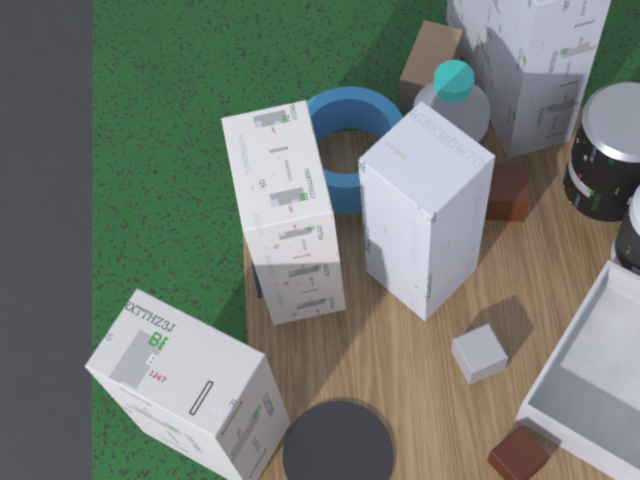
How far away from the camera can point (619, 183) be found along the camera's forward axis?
30.70 inches

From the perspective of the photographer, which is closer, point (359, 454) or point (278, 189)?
point (278, 189)

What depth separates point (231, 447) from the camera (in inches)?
26.05

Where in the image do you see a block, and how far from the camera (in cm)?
(479, 353), 76.9 cm

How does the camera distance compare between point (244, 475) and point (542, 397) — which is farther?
point (542, 397)

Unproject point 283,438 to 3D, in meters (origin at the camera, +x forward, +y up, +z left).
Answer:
(0.783, -0.158, 0.029)

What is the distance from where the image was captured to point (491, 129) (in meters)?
0.894

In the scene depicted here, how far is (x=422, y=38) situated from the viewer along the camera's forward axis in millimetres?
882

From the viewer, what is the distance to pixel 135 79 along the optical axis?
0.948 m

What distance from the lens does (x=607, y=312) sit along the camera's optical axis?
2.645 feet

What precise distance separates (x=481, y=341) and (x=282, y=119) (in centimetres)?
23.7

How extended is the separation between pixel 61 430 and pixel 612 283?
1085 millimetres

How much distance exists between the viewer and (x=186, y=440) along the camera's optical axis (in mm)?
700

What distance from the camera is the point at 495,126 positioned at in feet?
2.909

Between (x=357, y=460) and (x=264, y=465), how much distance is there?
73 mm

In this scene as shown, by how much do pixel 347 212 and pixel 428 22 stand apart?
18.9 centimetres

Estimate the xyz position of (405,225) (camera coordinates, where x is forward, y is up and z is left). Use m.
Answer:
(0.694, 0.010, -0.060)

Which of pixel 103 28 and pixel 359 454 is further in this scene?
pixel 103 28
